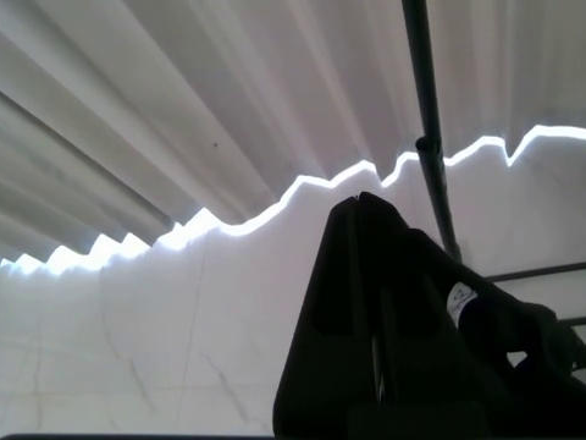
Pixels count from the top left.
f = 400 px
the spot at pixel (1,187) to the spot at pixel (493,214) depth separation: 0.22 m
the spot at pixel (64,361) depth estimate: 1.51 m
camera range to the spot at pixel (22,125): 1.08 m
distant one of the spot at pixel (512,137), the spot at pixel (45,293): the spot at pixel (45,293)
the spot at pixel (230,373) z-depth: 1.24 m
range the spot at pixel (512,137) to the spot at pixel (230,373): 1.14 m
